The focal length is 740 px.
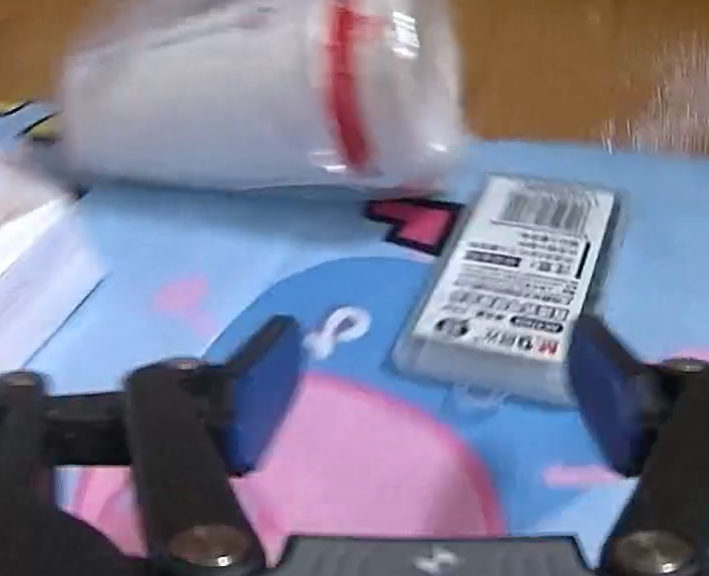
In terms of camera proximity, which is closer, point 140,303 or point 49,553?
point 49,553

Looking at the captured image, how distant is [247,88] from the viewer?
0.849 ft

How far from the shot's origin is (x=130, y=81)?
28.3 centimetres

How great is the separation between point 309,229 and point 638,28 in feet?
0.551

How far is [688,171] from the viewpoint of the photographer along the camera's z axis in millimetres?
266

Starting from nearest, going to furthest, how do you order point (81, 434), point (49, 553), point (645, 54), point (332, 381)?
point (49, 553) → point (81, 434) → point (332, 381) → point (645, 54)

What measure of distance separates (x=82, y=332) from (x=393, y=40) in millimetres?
151

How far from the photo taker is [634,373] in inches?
3.90

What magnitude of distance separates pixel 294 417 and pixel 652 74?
211 mm

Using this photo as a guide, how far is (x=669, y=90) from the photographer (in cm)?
29.6

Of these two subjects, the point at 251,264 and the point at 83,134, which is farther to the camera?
the point at 83,134

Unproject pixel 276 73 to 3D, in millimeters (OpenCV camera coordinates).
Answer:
(-28, -74, 253)

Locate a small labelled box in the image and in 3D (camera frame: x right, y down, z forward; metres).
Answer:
(516, 288), at (0.051, 0.001, 0.234)

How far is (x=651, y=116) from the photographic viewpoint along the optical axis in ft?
0.983

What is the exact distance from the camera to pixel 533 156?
29.0 centimetres

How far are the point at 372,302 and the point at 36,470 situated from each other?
6.95 inches

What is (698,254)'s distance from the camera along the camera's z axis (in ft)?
0.768

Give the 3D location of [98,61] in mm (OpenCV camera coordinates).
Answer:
(-110, -91, 291)
